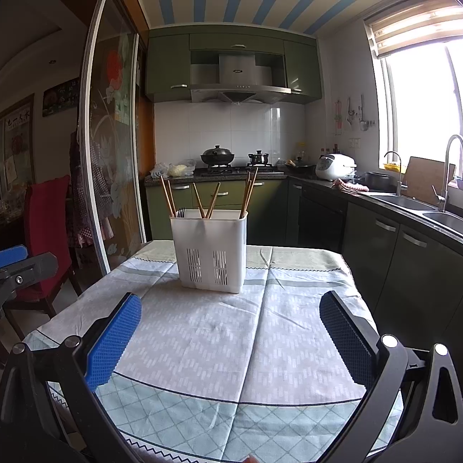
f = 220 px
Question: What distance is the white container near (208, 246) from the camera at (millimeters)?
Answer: 406mm

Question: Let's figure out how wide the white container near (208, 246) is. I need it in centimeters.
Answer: 13.9cm

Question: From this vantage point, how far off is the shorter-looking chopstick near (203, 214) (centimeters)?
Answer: 42.1cm

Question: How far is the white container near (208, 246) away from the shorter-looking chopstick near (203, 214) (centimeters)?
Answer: 6.4cm

